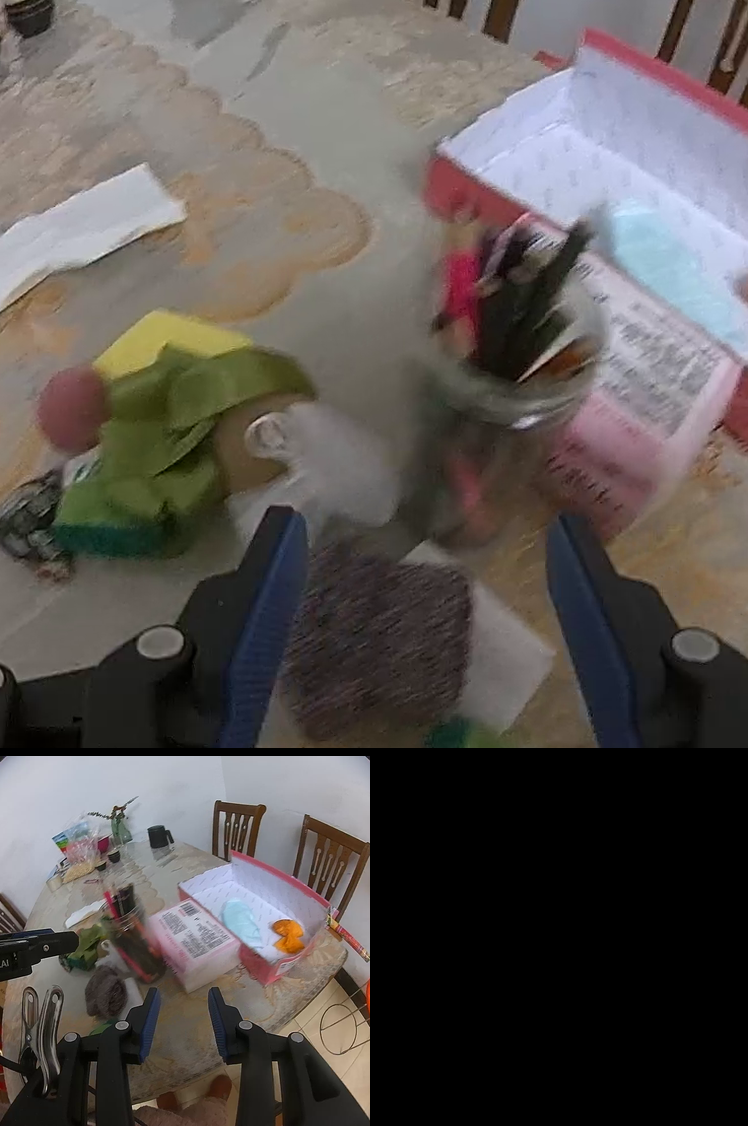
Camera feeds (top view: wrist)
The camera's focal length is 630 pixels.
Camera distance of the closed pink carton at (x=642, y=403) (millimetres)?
Around 252 millimetres.
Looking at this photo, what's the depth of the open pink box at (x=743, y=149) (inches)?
It's 13.7 inches away.
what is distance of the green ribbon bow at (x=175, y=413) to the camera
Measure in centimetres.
It's roughly 25.2 centimetres from the lens.
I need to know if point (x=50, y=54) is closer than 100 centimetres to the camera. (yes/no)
Yes
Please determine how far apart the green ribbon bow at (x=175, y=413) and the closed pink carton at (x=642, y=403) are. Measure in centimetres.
Around 19.9 centimetres.
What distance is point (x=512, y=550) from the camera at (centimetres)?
Its depth is about 27.1 centimetres.
